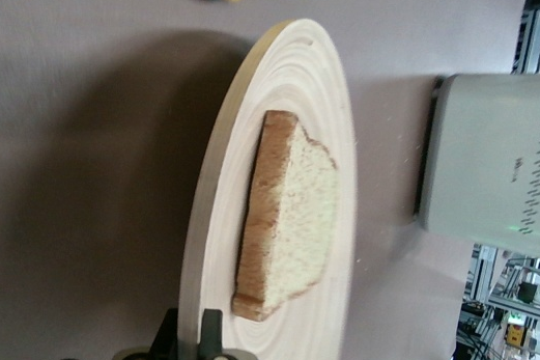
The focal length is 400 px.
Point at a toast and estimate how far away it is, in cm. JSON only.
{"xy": [291, 217], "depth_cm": 23.8}
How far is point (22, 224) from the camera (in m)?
0.177
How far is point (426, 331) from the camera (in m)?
0.895
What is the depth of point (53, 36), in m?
0.171
